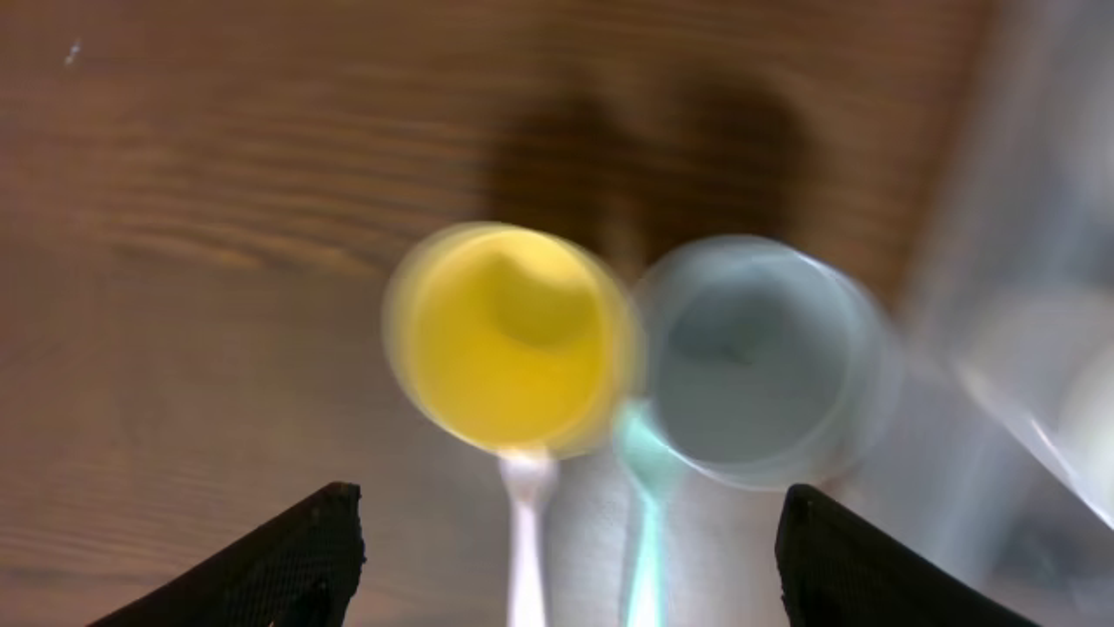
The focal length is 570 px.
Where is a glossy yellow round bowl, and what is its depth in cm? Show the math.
Position in the image: (543, 384)
Edge pixels: (504, 451), (517, 228)
Size in pixels = sqrt((517 - 504)**2 + (451 - 228)**2) = 223 px
Physical size ~ 7.8 cm
Depth = focal length * physical size / size in pixels = 570 * 7.8 / 223 = 19.9 cm
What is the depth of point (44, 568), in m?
0.321
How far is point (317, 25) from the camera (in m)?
0.242
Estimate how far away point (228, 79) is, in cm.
25.0
